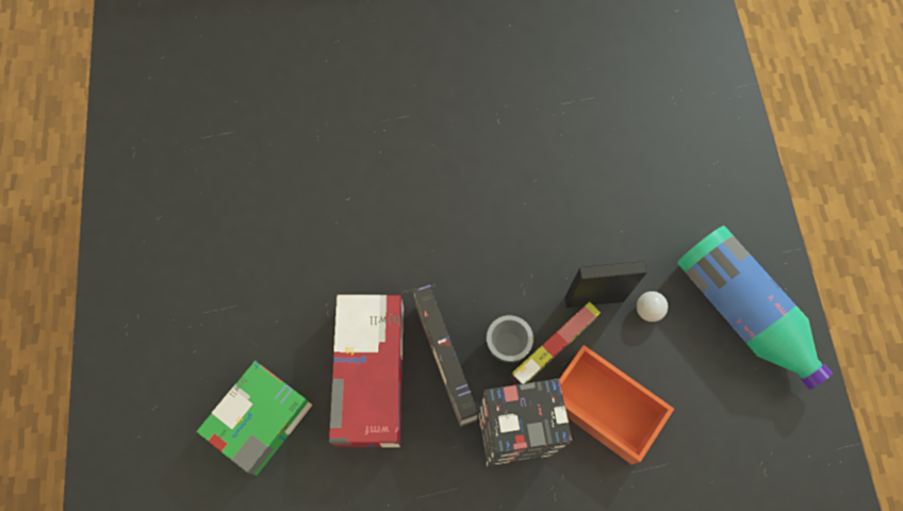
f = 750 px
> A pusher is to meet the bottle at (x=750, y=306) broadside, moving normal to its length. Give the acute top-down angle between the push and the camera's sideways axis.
36 degrees
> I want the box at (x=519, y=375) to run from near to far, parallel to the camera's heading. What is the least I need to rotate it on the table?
47 degrees
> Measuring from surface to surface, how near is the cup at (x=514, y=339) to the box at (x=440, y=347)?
40 millimeters
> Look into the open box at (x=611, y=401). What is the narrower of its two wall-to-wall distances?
60 millimeters
